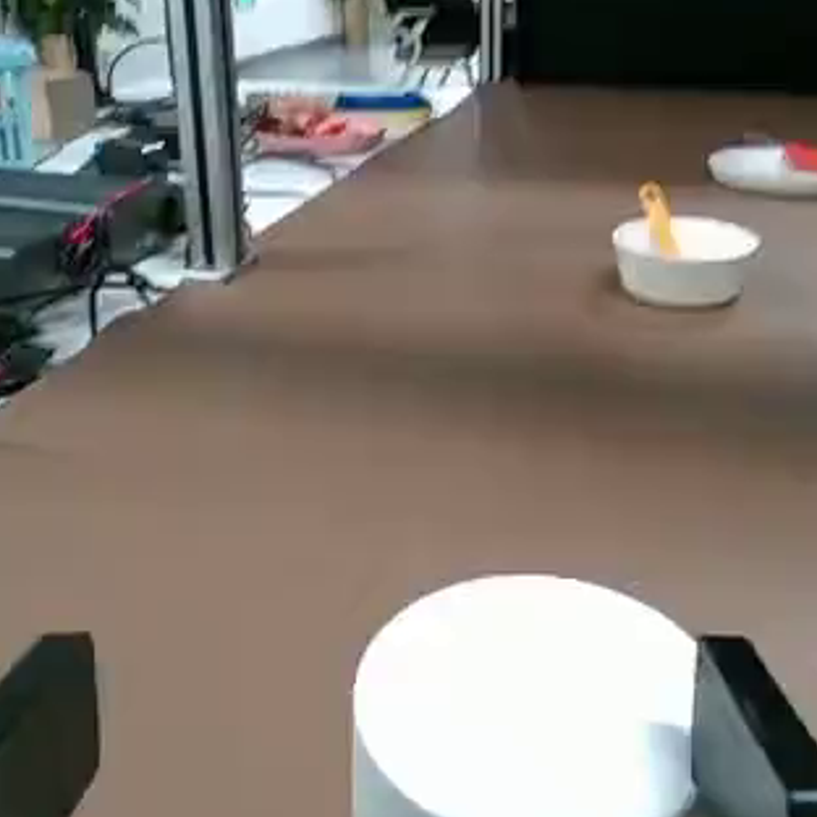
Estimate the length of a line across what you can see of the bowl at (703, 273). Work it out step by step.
Real size ≈ 10.4 cm
Edges: (617, 257), (748, 265)
Size in pixels = √((748 − 617)² + (265 − 257)²) = 131 px
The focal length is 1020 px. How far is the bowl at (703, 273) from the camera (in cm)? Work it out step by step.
Depth = focal length × real size / size in pixels = 1020 × 10.4 / 131 = 81.0 cm
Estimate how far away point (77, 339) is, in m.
0.769
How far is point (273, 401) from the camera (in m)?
0.665
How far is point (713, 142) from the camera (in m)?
1.434
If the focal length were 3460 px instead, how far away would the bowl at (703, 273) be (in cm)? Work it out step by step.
Depth = focal length × real size / size in pixels = 3460 × 10.4 / 131 = 274.7 cm
